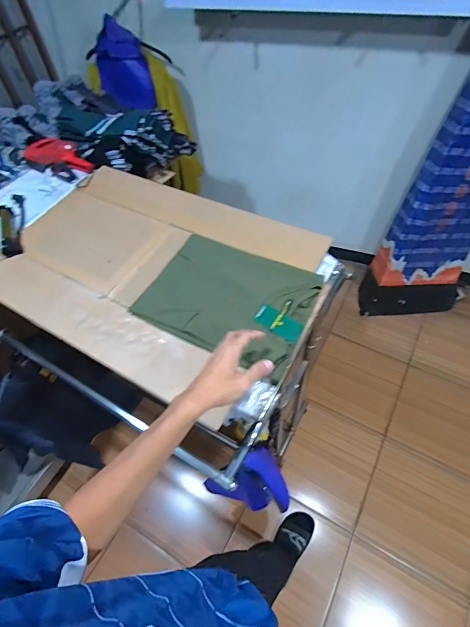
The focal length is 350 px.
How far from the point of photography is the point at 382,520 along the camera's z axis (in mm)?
1422

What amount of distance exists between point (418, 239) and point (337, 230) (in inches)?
20.74

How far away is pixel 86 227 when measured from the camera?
0.89m

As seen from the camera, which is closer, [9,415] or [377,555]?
[9,415]

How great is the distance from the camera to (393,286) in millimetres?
1785

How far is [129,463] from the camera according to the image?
1.471 ft

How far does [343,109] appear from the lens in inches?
70.85

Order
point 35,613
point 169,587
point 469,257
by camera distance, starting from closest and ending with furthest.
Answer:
point 35,613 < point 169,587 < point 469,257

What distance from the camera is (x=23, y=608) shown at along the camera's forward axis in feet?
0.74

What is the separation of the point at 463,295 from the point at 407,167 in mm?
748

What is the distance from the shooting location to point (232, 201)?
2215mm

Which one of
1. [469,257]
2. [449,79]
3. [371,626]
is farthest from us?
[469,257]

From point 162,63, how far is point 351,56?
89.8 cm

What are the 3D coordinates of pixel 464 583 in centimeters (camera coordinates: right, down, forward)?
(82.0, 96.3, 124.4)

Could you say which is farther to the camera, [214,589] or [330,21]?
[330,21]

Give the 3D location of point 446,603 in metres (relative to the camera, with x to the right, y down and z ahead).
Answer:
(0.752, 1.033, 1.240)

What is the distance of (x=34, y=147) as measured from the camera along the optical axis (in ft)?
3.79

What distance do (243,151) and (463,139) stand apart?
1135 mm

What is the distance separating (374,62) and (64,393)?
1.93 m

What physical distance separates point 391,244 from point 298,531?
1.31 m

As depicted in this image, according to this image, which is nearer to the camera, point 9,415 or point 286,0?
point 9,415

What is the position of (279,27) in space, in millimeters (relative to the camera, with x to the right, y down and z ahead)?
(205, -1315, 1601)

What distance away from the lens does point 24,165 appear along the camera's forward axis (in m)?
1.16
